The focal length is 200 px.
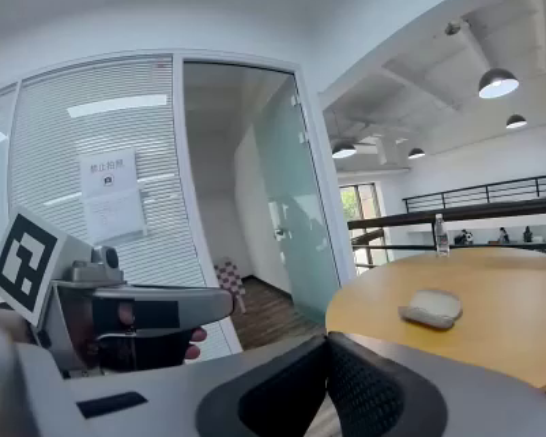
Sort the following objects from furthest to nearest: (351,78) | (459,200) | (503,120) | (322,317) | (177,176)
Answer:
(459,200)
(503,120)
(322,317)
(351,78)
(177,176)

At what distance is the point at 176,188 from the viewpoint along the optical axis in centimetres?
118.8

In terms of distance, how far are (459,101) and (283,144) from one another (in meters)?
5.854

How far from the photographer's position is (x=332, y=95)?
5.584 ft

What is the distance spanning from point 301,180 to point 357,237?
466.1cm

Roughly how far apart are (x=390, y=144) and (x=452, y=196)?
10.429 feet

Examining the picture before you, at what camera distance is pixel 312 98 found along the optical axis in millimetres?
1605

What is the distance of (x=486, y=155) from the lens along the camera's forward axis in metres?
3.727

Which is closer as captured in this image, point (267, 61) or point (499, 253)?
point (499, 253)

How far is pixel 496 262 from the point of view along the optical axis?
52.2 cm

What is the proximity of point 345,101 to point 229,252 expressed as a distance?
13.314 ft

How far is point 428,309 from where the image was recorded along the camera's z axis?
44.8 cm

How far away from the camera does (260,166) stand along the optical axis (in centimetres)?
248.4

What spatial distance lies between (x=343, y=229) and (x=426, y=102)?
5.152 meters

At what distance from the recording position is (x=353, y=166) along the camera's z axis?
216.75 inches

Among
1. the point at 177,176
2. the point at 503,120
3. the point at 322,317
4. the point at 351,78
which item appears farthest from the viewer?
the point at 503,120

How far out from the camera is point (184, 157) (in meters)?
1.213

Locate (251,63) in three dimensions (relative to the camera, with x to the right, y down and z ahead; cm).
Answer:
(-22.8, -119.5, 145.6)

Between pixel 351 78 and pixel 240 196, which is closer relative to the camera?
pixel 351 78

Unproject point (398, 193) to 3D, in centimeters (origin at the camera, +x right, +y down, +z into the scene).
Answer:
(453.5, -98.0, 664.5)

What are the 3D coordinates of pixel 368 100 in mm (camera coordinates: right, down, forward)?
(2021, -2778, 4051)

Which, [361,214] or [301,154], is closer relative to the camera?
[301,154]

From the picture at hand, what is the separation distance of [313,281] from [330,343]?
1.913 metres
